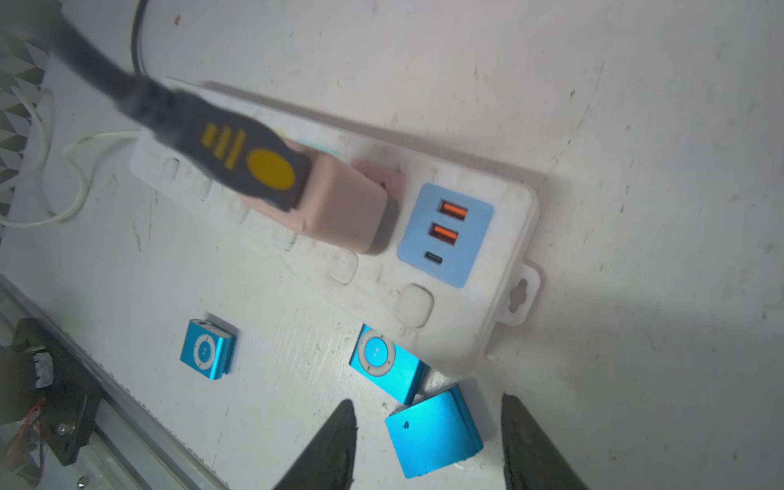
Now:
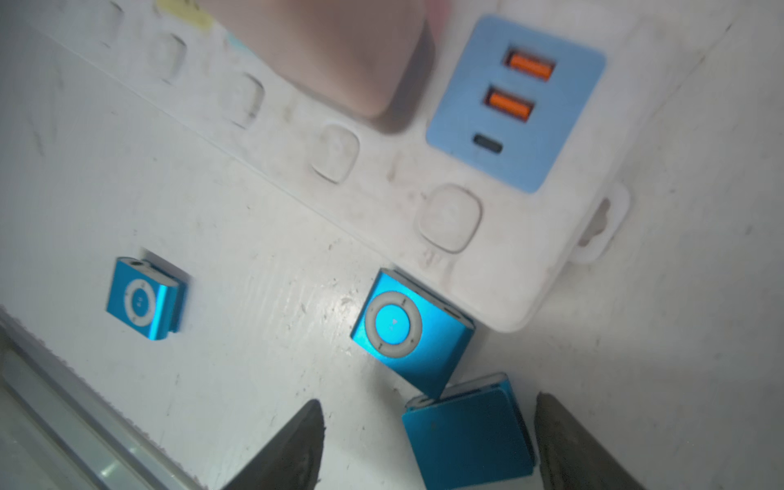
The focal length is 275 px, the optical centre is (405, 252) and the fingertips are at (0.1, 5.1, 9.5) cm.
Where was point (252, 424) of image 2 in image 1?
[281, 442]
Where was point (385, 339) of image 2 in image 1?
[372, 363]
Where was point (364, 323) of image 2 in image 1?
[357, 353]
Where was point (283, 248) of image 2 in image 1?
[303, 303]
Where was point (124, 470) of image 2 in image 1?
out of view
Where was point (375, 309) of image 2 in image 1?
[365, 342]
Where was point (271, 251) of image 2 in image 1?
[295, 307]
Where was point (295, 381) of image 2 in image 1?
[313, 404]
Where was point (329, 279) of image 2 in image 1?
[335, 324]
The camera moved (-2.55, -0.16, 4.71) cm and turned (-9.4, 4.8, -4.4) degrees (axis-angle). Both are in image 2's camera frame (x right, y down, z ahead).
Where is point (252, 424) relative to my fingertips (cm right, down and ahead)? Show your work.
Match in image 1: (281, 442)
Lens distortion: small
Corrected for the turn = (281, 442) rotated by (9.4, -4.8, 4.4) degrees = (253, 378)
Shift in y = 378 - 424 = -46 px
Pixels from centre = 378 - 252 = 126 px
Depth = (focal length · move down - pixels from centre · move ahead) / shift = (275 · (-0.16) - 126 · 4.71) / (-46) = (-44 - 593.46) / (-46) = -637.46 / (-46) = 13.9 cm
Right of the camera ≈ -7.9 cm
Down from the camera ≈ 8.2 cm
Offset = (right, down, depth) - fingertips = (-7.9, 8.2, 13.9) - (0.1, 5.1, 9.5) = (-8.0, 3.1, 4.4) cm
If I closed now, would that point be between the fingertips? no
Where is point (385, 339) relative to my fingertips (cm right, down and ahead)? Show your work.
Match in image 1: (372, 363)
Lens distortion: small
Corrected for the turn = (372, 363) rotated by (9.4, -4.8, 4.4) degrees = (344, 311)
Shift in x = 344 - 385 = -41 px
Pixels from centre = 344 - 405 = -61 px
Depth = (focal length · move right - pixels from centre · move ahead) / shift = (275 · (-2.55) - (-61) · 4.71) / (-41) = (-701.25 - (-287.31)) / (-41) = -413.94 / (-41) = 10.1 cm
Right of the camera ≈ -0.7 cm
Down from the camera ≈ 3.0 cm
Offset = (right, down, depth) - fingertips = (-0.7, 3.0, 10.1) - (0.1, 5.1, 9.5) = (-0.8, -2.1, 0.6) cm
If I closed now, would that point be between the fingertips? maybe
